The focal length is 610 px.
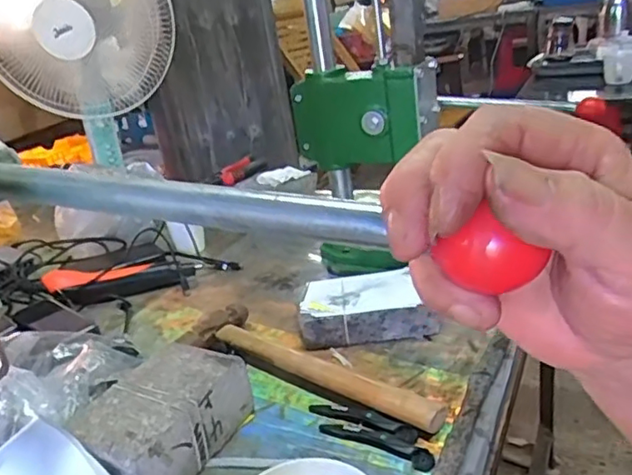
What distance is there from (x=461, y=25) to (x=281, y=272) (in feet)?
7.065

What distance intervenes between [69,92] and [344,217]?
134.0cm

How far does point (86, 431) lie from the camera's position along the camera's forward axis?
509mm

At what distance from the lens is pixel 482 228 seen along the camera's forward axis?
182 millimetres

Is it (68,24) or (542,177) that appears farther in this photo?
(68,24)

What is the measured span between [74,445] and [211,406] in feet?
0.373

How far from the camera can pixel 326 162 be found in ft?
2.768

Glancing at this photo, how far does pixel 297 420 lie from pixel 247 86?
60.24 inches

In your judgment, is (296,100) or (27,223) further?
(27,223)

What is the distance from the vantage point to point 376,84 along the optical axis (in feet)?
2.413

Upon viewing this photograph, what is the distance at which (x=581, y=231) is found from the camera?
16.1 centimetres

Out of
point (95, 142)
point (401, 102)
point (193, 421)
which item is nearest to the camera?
point (193, 421)

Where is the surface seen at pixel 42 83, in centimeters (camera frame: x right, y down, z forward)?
(-58.5, -32.7, 133.8)

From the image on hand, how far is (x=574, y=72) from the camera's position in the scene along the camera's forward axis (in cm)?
174.0

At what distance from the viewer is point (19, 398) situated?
51.1 centimetres

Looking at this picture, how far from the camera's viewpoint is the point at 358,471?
0.478 meters

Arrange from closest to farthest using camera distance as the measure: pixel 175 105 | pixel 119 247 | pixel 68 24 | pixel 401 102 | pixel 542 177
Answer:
1. pixel 542 177
2. pixel 401 102
3. pixel 119 247
4. pixel 68 24
5. pixel 175 105

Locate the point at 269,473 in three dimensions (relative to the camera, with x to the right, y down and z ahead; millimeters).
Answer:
(-38, 195, 500)

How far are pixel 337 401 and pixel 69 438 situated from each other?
0.773 feet

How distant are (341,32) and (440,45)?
1.439ft

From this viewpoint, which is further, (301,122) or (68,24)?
(68,24)

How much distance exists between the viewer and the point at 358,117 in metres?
0.765

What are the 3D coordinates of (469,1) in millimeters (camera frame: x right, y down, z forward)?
(625, -961, 2545)
